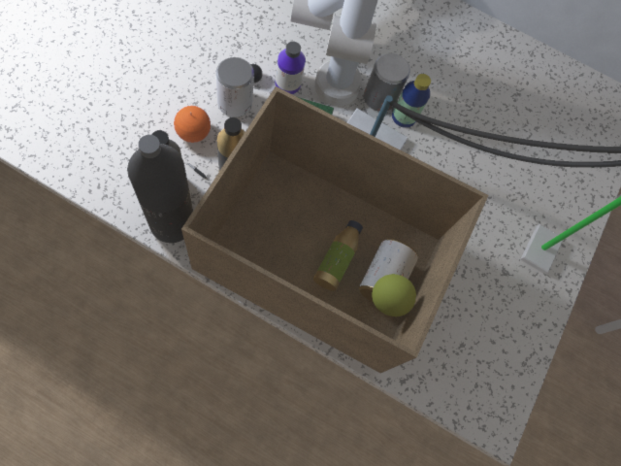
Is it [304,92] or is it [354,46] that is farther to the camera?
[304,92]

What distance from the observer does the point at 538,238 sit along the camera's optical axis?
1155 mm

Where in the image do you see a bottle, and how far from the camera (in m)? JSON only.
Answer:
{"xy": [339, 256], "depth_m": 1.051}

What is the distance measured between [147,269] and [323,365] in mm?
675

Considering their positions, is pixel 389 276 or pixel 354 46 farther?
pixel 354 46

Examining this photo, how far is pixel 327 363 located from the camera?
1862mm

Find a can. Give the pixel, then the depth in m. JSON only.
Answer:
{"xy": [388, 263], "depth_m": 1.032}

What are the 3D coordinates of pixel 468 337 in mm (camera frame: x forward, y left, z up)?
(1082, -298, -198)

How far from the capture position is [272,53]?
1.246 metres

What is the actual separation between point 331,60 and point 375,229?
35.2cm

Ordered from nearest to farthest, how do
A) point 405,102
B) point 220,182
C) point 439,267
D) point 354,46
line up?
point 220,182, point 439,267, point 354,46, point 405,102

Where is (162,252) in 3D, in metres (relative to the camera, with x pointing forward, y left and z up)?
(1.062, 0.282, -0.038)

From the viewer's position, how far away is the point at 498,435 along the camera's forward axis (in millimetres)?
1027

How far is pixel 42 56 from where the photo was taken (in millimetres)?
1173

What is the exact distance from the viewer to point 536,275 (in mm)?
1143

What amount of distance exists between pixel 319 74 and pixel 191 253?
498 mm

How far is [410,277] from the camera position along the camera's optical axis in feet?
3.627

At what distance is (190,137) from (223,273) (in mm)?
306

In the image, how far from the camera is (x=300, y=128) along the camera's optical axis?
1.026m
